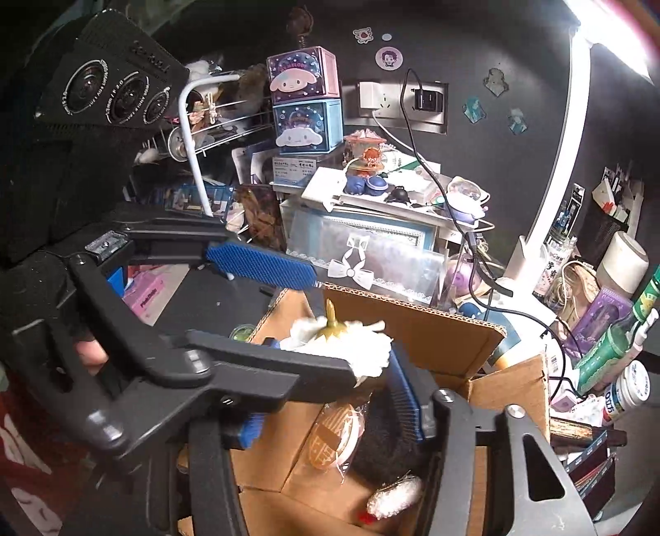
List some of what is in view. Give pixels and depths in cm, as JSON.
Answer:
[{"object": "box", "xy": [417, 326], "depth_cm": 16.6}, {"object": "round amber badge", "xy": [336, 437], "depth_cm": 19.6}, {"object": "flower", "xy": [351, 342], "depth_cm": 10.9}]

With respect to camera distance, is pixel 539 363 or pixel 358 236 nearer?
pixel 539 363

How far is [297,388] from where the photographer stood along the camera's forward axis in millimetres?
71

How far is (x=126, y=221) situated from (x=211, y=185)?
1.342 ft

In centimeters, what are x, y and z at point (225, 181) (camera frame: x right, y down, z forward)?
(-23.2, -22.3, 50.1)

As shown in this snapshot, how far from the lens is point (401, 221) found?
1.087 ft

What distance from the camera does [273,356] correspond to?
67mm

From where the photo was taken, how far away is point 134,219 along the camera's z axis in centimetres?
9.6

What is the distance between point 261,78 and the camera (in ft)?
1.183

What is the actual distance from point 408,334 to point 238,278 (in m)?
0.383

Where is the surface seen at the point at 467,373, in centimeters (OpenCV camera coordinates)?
(11.3, 7.6, 17.6)

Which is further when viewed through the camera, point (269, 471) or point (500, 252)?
point (500, 252)

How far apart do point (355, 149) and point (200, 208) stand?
31.8 centimetres

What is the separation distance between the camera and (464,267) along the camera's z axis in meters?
0.352

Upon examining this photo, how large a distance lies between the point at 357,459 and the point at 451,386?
11.1 centimetres

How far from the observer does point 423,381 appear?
8.6 centimetres

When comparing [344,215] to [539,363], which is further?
[344,215]

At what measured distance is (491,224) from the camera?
16.29 inches
